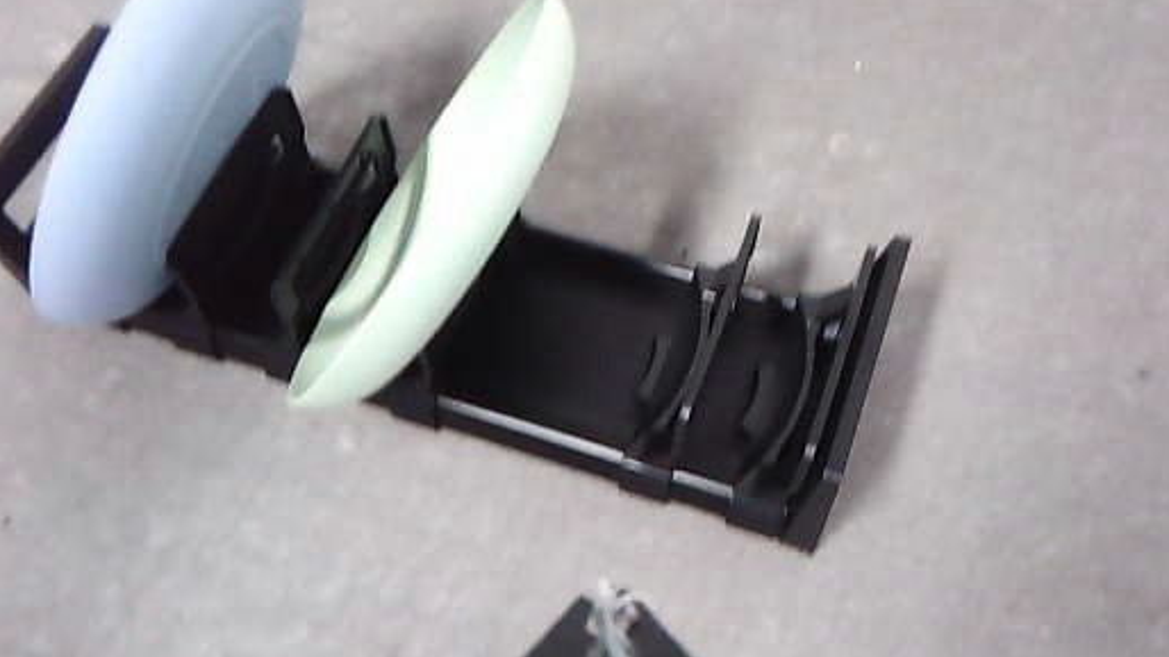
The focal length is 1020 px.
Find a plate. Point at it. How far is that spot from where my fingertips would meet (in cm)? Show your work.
Where the fingertips would meet: pixel (615, 619), depth ≈ 13.4 cm
Plate: pixel (449, 210), depth ≈ 34.1 cm
Forward = object depth - fingertip depth = 34.1 - 13.4 = 20.7 cm
Right of the fingertips ≈ -5.5 cm
Down from the fingertips ≈ -9.6 cm
Distance = √(forward² + right² + down²) = √(20.7² + (-5.5)² + (-9.6)²) = 23.5 cm
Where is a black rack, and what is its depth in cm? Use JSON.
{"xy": [651, 378], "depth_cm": 47.5}
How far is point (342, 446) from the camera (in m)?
0.479
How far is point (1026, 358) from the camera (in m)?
0.489
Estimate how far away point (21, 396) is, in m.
0.494
